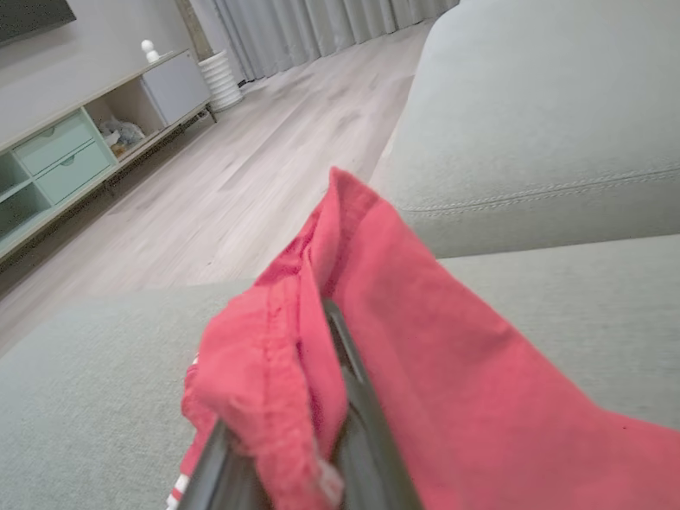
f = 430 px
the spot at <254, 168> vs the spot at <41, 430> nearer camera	the spot at <41, 430>
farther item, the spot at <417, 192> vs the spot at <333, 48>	the spot at <333, 48>
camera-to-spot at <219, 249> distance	1.3 m
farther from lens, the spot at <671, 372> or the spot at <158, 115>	the spot at <158, 115>
